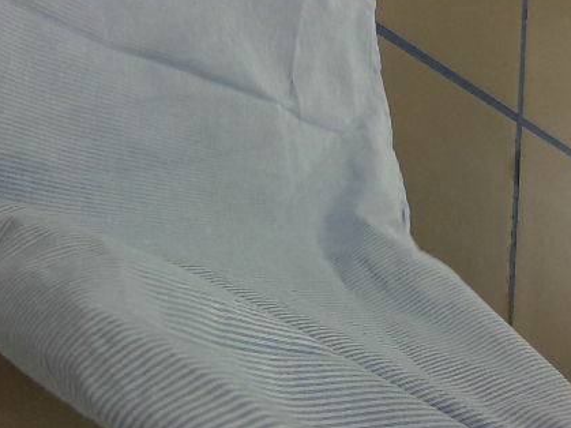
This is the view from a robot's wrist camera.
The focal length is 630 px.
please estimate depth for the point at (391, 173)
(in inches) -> 19.6 in.
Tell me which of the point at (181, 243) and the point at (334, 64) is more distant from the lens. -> The point at (334, 64) is the more distant one.
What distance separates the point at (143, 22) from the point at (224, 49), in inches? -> Close to 2.3 in.
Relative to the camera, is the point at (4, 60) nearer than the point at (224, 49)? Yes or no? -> yes
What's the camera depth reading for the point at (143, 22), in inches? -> Depth: 14.7 in.
